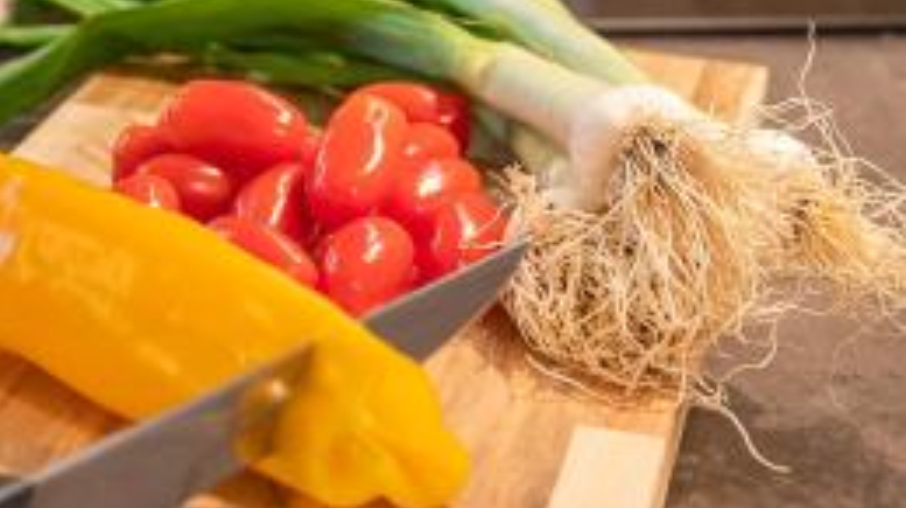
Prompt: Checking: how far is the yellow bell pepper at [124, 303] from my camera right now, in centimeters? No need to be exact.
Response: About 127cm.

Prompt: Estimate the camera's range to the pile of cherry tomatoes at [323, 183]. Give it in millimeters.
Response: It's roughly 1359mm from the lens.

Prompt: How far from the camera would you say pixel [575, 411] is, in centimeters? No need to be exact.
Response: About 131cm.

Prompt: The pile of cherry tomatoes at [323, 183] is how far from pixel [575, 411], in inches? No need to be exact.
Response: About 4in apart.

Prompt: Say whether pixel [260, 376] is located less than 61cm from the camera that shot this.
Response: Nope.

